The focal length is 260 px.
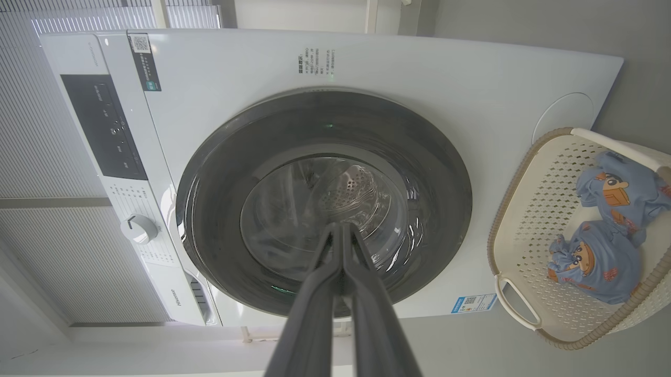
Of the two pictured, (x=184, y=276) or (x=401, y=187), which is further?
(x=184, y=276)

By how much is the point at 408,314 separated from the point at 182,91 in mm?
648

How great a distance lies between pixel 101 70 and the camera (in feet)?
1.032

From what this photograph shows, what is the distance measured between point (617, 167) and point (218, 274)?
0.611m

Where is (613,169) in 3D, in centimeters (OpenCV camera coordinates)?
(35.3, -4.8, 30.7)

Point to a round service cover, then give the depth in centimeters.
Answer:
(563, 118), 39.5 centimeters

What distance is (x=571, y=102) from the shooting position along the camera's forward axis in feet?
1.251

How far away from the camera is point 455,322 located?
888mm

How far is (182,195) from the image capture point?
364mm

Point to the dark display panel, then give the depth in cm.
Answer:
[102, 125], 35.6 cm

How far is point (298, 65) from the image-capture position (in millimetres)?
332

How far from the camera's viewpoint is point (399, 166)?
38.6cm

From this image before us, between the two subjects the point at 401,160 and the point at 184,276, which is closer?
the point at 401,160

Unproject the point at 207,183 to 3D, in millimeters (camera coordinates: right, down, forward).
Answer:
(-176, -35, 358)

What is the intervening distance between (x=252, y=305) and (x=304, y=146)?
1.140 feet

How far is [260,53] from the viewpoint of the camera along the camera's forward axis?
322 mm

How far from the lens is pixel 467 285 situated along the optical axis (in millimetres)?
596

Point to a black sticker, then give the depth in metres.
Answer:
(144, 61), 0.311 metres

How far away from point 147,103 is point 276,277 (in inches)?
14.25

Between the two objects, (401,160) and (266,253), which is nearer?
(401,160)
